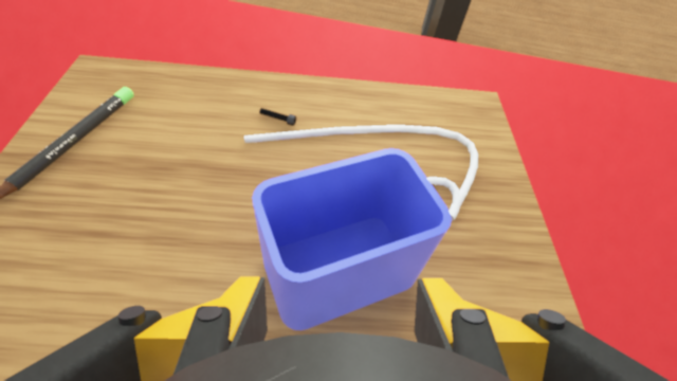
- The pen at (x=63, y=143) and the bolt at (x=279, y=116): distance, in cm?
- roughly 16.1 cm
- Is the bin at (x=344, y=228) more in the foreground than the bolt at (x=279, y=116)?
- yes
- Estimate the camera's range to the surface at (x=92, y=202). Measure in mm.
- roughly 250 mm
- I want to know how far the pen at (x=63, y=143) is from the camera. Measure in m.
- roughly 0.268 m
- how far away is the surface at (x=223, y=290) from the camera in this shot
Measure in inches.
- roughly 8.7 in
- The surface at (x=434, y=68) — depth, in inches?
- roughly 15.1 in
